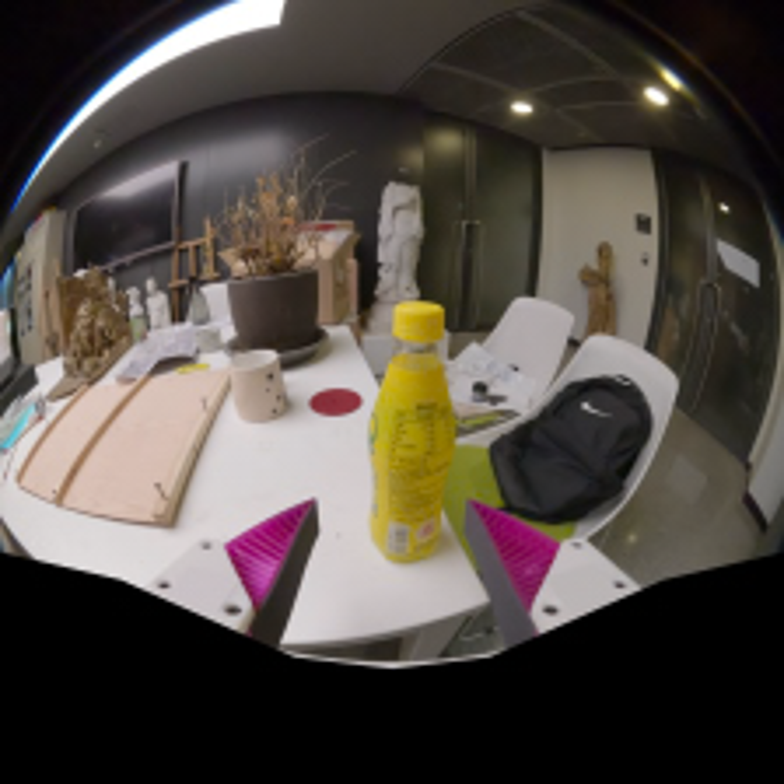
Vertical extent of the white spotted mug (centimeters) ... 8.9
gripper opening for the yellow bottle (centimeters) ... 5.3
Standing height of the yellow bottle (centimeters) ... 22.2
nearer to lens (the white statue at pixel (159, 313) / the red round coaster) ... red round coaster
